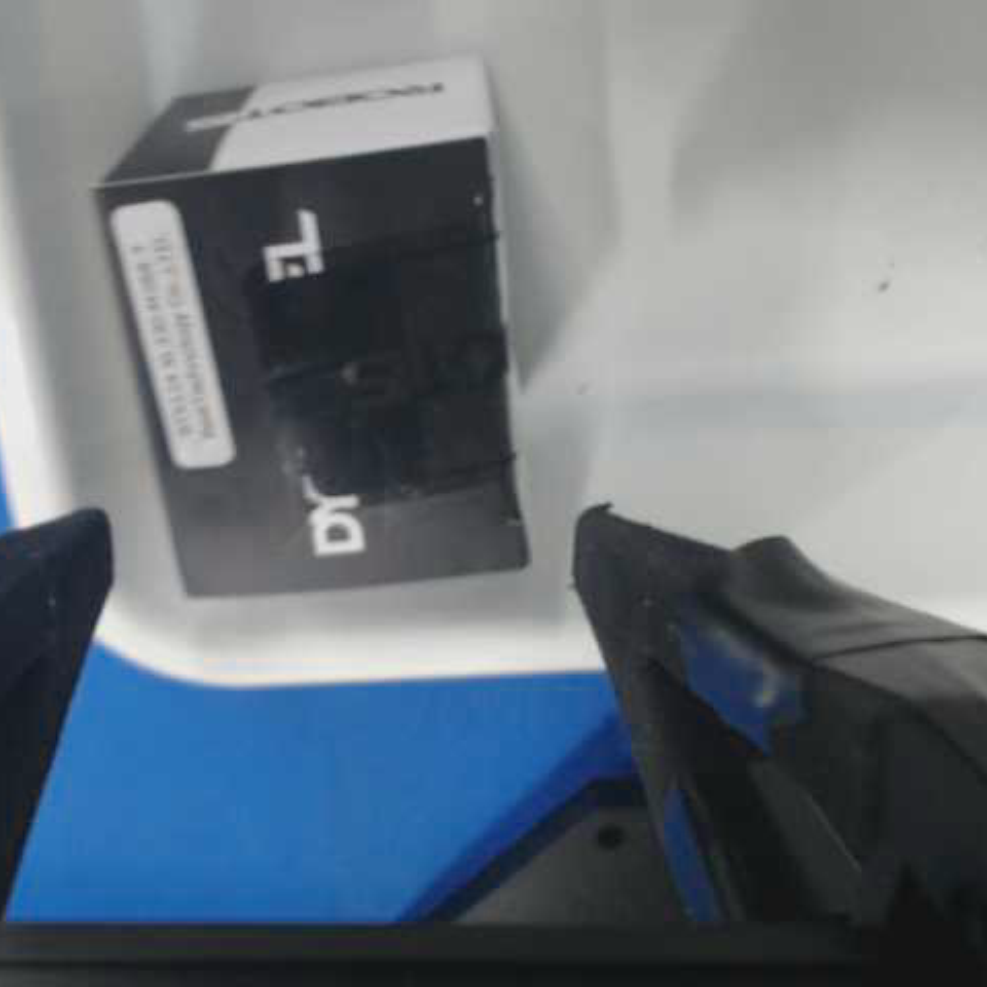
1. Give your best guess for how wide the box is. Answer in cm.
4.5
2. how long is the box
Answer in cm.
7.4
3. Which sits in front relative to the camera, the white plastic tray or the box?
box
